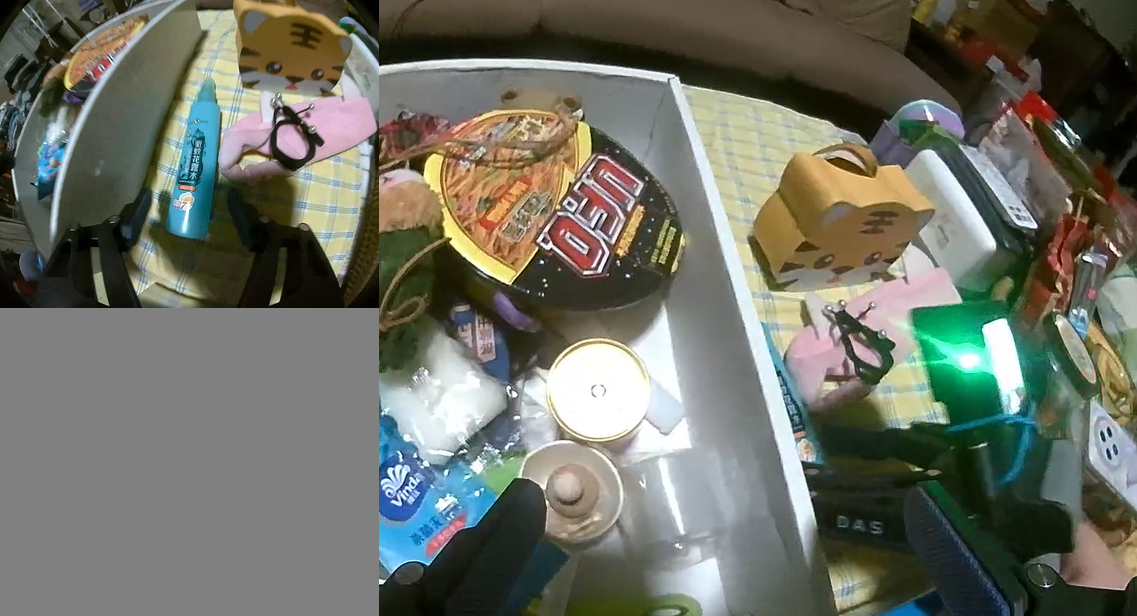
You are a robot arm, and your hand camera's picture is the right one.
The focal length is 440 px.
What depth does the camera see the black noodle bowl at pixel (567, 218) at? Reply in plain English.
From where the picture was taken, the black noodle bowl at pixel (567, 218) is about 22.3 cm away.

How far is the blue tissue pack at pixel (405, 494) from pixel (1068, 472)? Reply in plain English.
The distance of the blue tissue pack at pixel (405, 494) from pixel (1068, 472) is about 29.2 cm.

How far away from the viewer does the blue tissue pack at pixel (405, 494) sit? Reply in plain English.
The depth of the blue tissue pack at pixel (405, 494) is 12.8 cm.

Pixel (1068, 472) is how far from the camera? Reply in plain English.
As far as I can tell, pixel (1068, 472) is 14.7 cm from the camera.

